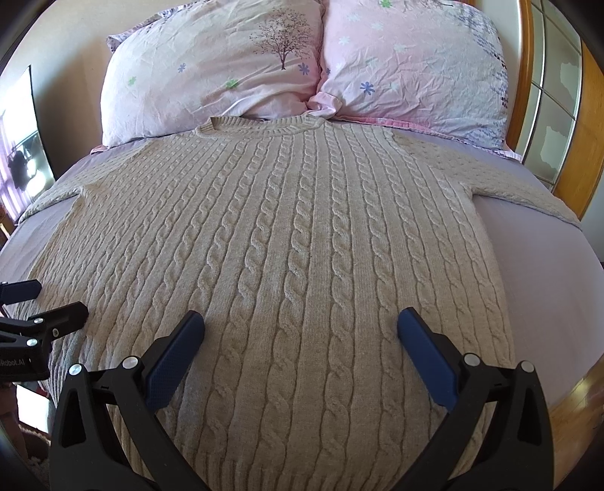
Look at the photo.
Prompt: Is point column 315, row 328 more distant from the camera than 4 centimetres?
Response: yes

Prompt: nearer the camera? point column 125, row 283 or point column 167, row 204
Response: point column 125, row 283

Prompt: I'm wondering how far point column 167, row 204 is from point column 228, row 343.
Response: roughly 14.6 centimetres

